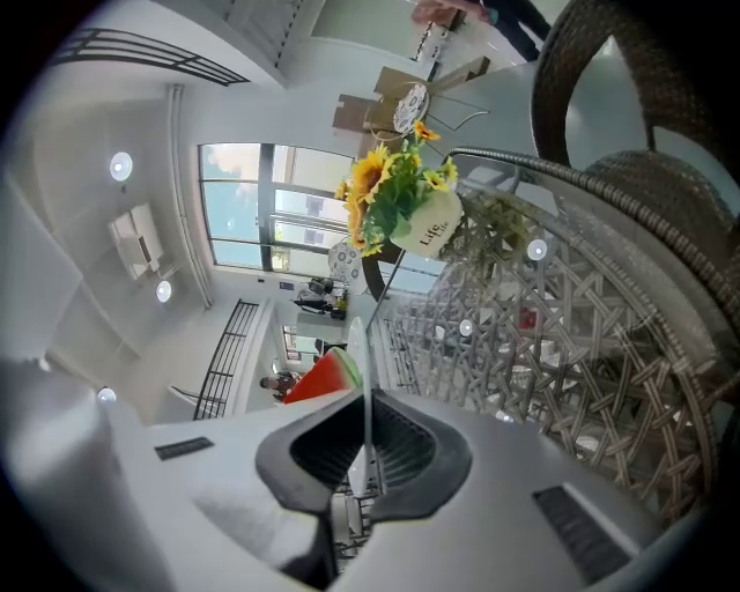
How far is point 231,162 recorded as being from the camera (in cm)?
252.3

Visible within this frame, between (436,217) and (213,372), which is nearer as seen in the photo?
(436,217)

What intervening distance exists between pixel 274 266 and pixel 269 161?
8.689 ft

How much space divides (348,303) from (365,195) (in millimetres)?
4301

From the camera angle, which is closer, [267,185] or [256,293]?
[267,185]

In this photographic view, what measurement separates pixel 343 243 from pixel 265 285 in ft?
13.167

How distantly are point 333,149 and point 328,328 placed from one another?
4463 mm

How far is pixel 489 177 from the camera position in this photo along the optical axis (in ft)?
0.617

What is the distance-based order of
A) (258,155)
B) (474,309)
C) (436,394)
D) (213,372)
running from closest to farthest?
(474,309) → (436,394) → (258,155) → (213,372)

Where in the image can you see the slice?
(326,377)

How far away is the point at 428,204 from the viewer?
0.205 metres

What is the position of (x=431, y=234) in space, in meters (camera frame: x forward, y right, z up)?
(0.241, 0.091, 0.100)

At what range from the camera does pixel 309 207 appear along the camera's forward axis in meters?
3.591

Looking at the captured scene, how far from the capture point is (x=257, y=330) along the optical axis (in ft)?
13.364

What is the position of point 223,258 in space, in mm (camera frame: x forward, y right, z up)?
(3992, -4102, 1209)

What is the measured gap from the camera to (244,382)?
3123 mm

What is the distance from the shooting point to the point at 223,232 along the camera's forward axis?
3539 millimetres

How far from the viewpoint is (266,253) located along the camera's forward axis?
13.627ft
